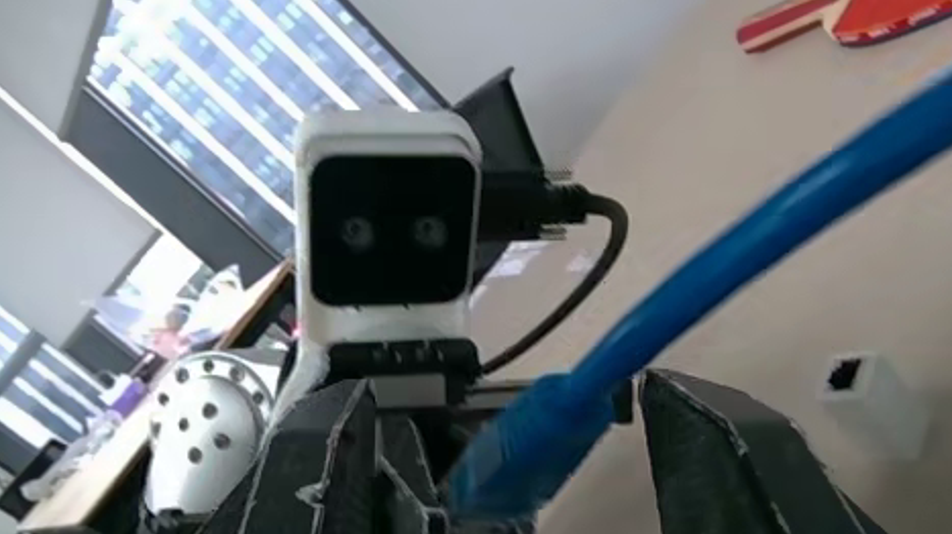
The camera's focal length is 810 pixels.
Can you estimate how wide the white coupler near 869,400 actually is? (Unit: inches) Probably around 0.9 in.
